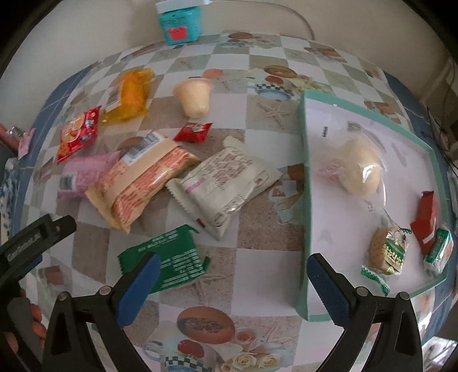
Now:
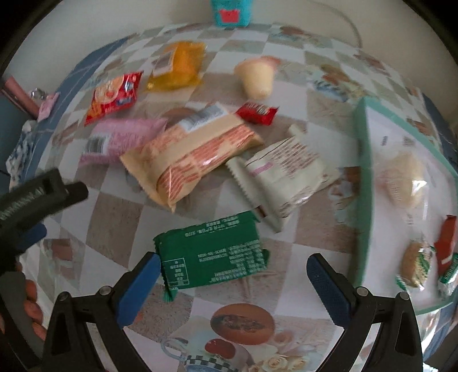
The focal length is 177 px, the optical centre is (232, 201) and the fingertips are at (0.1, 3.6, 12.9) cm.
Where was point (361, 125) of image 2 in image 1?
[302, 120]
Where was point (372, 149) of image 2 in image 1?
[309, 143]
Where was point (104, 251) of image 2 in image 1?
[86, 271]
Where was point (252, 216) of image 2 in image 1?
[189, 229]
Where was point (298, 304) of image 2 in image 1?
[252, 304]
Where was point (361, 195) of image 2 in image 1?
[305, 192]
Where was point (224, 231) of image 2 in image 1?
[166, 244]
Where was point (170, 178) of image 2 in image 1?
[120, 206]
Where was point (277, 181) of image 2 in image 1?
[208, 194]
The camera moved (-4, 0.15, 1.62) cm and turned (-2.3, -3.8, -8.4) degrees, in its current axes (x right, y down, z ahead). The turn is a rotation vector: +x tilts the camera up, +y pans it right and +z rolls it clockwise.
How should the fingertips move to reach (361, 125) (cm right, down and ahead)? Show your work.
Same point in image 1: (302, 120)
Lens distortion: too large to triangulate
Depth ≈ 13.6 cm
Right of the camera ≈ 13.7 cm
Down from the camera ≈ -8.1 cm
From the fingertips = (right, down, depth) - fingertips = (13.7, -8.1, 13.6) - (0.1, 3.6, 12.9) = (13.6, -11.7, 0.7) cm
Would the fingertips close on that exact spot? no
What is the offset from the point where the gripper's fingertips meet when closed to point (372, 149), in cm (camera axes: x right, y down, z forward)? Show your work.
Same point in image 1: (309, 143)
Lens distortion: too large to triangulate
Depth ≈ 11.7 cm
Right of the camera ≈ 12.7 cm
Down from the camera ≈ -4.7 cm
From the fingertips = (right, down, depth) - fingertips = (12.7, -4.7, 11.7) - (0.1, 3.6, 12.9) = (12.6, -8.3, -1.2) cm
Would the fingertips close on that exact spot? no
